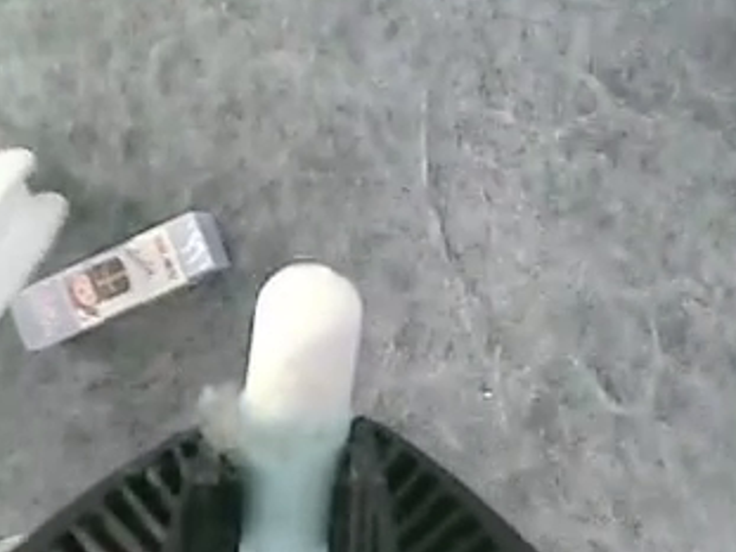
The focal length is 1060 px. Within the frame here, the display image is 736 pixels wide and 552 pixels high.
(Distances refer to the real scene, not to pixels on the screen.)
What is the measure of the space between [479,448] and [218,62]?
12.9 centimetres

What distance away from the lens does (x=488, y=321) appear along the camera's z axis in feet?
0.921

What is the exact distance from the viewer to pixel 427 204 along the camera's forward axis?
0.286 metres

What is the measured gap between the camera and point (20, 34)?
12.47 inches

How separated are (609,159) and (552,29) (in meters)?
0.038

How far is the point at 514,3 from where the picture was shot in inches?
11.13

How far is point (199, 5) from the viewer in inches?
11.95

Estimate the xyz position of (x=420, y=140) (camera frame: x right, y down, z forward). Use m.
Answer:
(0.014, -0.036, 0.287)

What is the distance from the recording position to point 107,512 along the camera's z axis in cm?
11.0

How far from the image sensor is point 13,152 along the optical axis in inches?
11.87

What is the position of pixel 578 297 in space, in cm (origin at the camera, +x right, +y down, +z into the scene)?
(5.4, 0.5, 27.6)

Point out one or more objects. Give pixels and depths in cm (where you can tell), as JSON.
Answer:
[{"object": "printed wrapper", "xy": [119, 278], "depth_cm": 29.2}, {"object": "pen", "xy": [297, 337]}]

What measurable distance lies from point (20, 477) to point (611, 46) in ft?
0.677

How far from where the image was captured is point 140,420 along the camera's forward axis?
0.304 metres
